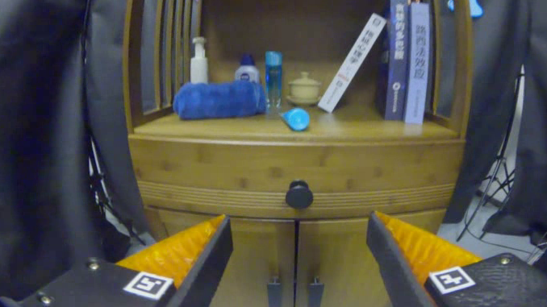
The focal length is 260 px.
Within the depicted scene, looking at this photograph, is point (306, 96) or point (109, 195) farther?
point (109, 195)

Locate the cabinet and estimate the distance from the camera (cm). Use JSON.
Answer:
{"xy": [294, 254], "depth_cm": 42.4}

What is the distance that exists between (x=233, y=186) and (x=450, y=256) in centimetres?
32.3

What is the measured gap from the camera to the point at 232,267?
1.466 ft

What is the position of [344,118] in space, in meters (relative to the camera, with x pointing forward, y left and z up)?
(0.466, -0.130, 0.071)

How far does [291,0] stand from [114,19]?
541 mm

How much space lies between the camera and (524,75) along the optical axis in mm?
660

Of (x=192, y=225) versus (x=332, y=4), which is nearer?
(x=192, y=225)

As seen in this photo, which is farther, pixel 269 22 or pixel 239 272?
pixel 269 22

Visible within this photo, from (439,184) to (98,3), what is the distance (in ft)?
3.377

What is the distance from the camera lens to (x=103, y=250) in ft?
2.387

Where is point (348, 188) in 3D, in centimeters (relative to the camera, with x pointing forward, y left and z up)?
(37.1, -10.7, -6.1)

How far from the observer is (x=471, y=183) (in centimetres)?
89.0

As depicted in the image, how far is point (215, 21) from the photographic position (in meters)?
0.626

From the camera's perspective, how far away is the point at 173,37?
18.68 inches

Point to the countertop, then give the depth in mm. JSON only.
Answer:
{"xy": [343, 128], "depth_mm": 398}

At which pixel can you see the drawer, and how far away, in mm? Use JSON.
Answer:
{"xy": [294, 168], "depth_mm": 364}

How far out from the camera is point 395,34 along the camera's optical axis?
39.5cm

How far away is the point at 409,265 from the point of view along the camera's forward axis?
8.9 centimetres

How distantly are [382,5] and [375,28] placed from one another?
0.792 feet

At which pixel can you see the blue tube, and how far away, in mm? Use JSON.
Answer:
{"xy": [295, 118], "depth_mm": 369}
